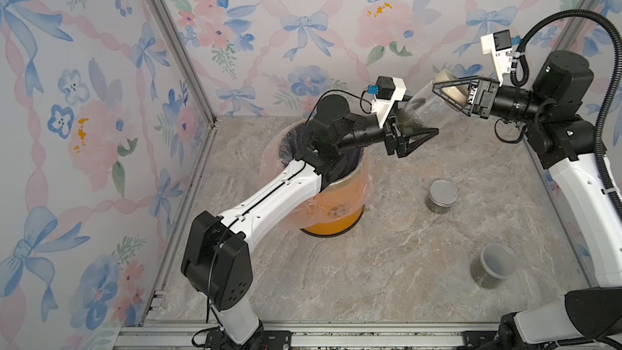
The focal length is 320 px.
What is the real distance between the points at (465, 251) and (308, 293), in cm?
44.5
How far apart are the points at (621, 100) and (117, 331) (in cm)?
136.0
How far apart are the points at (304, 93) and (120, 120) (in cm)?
58.3
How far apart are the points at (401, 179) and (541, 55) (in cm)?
60.3
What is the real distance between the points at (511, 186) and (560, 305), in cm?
57.0
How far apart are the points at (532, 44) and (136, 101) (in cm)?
117.7
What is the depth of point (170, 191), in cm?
100.4
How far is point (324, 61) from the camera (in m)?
1.083
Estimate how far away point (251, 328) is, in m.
0.637
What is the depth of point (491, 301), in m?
0.832
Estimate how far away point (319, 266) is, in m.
0.884
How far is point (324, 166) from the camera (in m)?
0.583
